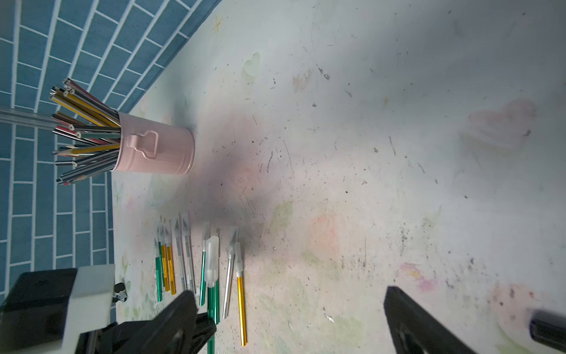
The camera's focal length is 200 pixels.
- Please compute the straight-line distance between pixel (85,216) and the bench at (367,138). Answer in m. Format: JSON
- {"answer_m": 0.884}
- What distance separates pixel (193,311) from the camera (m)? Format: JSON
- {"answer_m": 0.092}
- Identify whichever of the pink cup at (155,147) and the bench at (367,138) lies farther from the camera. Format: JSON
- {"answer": "pink cup"}
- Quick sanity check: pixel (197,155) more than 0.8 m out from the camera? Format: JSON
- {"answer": false}
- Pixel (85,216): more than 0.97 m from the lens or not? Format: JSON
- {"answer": false}
